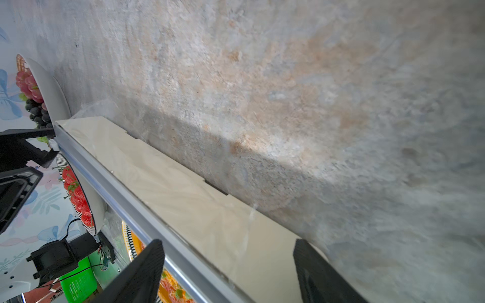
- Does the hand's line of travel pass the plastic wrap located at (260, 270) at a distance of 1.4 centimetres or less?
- no
